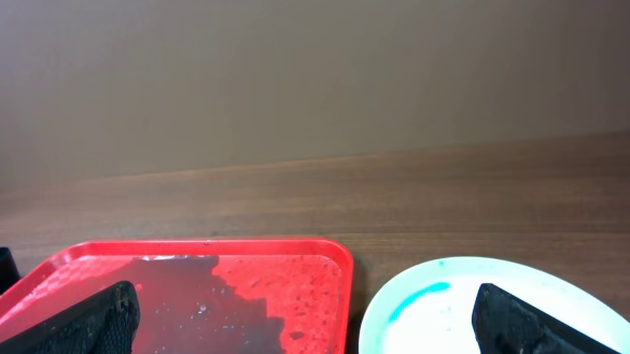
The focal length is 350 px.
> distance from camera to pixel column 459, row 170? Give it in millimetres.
about 522 mm
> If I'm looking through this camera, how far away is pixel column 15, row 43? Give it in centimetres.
about 62.0 cm
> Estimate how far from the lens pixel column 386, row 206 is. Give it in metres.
about 0.466 m
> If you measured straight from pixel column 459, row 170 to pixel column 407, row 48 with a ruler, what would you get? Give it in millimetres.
about 200 mm
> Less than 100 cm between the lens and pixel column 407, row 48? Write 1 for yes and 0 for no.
1
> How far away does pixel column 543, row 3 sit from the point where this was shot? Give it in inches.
about 19.0 in
